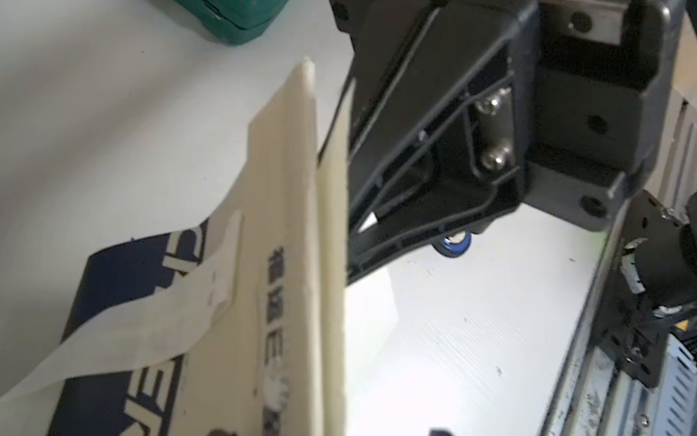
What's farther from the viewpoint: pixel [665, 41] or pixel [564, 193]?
Pixel [564, 193]
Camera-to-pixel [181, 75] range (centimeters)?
Approximately 39.5 cm
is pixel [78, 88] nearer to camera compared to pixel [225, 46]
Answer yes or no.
Yes
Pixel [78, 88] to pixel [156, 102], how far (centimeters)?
Approximately 5.3 cm
